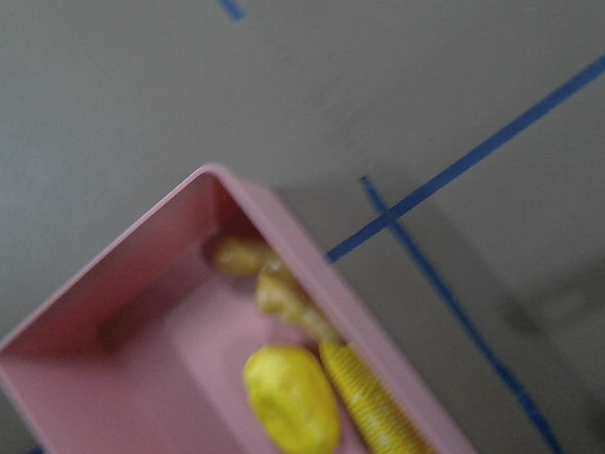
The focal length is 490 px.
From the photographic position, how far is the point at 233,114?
16.30 inches

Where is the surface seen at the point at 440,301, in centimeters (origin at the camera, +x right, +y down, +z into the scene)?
(10.6, 5.7, 37.4)

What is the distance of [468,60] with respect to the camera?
0.362 meters

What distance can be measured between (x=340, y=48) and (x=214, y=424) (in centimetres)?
33.4

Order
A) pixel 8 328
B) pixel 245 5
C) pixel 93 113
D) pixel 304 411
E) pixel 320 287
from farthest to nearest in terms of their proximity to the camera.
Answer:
pixel 8 328
pixel 93 113
pixel 245 5
pixel 304 411
pixel 320 287

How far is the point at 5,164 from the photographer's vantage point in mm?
481

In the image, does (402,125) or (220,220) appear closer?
(402,125)

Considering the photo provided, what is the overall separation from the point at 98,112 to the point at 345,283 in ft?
0.901

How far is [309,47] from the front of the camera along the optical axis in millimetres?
394

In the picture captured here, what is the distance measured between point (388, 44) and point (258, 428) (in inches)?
13.10

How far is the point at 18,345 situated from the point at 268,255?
0.204m

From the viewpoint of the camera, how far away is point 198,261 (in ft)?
1.395

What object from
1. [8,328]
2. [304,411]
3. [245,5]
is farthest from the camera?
[8,328]

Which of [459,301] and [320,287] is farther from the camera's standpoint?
[459,301]

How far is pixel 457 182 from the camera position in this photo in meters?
0.367

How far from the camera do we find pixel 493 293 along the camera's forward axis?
1.191 ft

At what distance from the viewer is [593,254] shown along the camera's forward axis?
0.344 meters

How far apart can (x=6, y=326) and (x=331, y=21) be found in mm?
425

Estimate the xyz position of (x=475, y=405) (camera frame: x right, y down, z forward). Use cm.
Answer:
(13.2, 13.6, 37.0)

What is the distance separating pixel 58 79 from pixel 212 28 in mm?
162

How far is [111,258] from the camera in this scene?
35.0 centimetres

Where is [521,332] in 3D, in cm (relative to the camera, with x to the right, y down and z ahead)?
(16.2, 7.8, 35.9)

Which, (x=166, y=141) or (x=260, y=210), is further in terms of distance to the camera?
(x=166, y=141)
